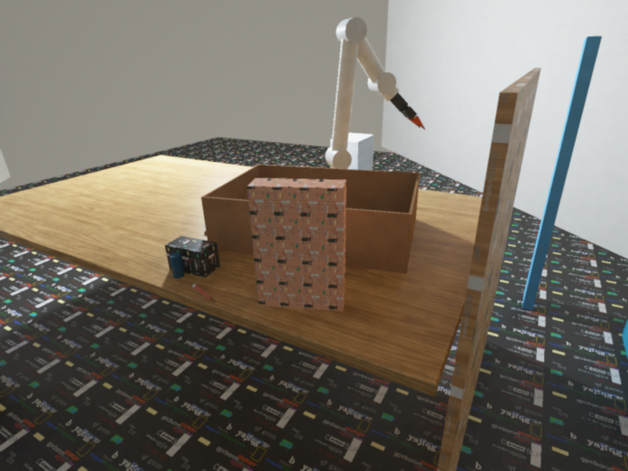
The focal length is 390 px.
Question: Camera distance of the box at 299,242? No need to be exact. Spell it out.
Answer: Eighty-three centimetres.

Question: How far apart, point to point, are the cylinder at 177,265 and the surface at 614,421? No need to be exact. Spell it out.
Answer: One hundred sixty-two centimetres.

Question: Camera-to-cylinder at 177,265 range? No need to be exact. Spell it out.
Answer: One hundred two centimetres.

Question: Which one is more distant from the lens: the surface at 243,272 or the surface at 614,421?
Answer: The surface at 614,421.

